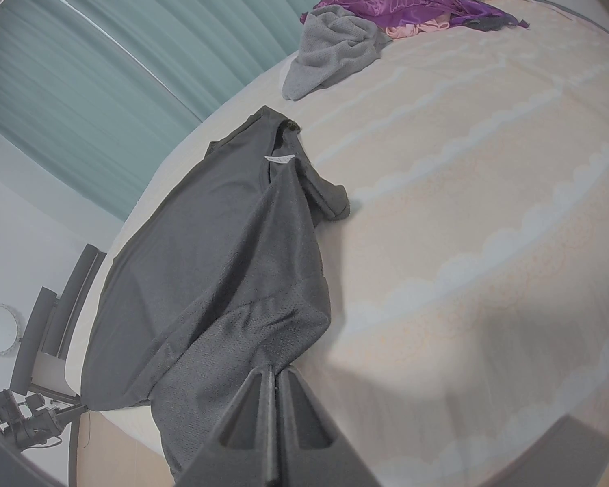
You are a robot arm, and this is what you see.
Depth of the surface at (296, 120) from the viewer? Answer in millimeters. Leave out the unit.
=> 286
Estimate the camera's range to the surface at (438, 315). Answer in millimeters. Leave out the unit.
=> 88
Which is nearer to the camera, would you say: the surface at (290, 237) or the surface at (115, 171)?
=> surface at (290, 237)
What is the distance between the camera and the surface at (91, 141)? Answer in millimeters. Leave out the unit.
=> 1195
